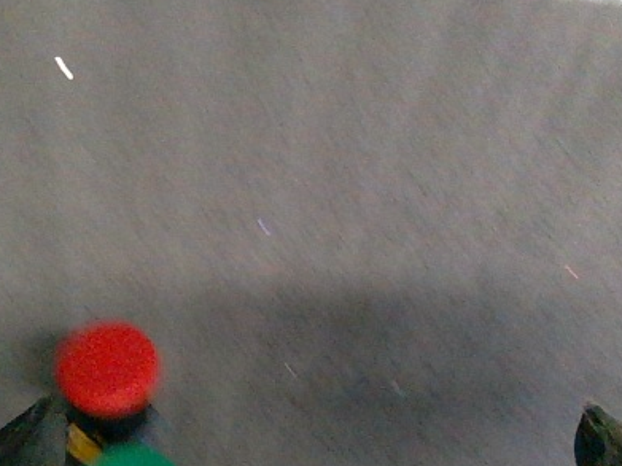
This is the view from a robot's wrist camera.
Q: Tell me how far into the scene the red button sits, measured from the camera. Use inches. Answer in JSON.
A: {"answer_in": 9}
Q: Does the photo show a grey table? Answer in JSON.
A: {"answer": true}
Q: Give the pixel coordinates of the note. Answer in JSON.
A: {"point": null}
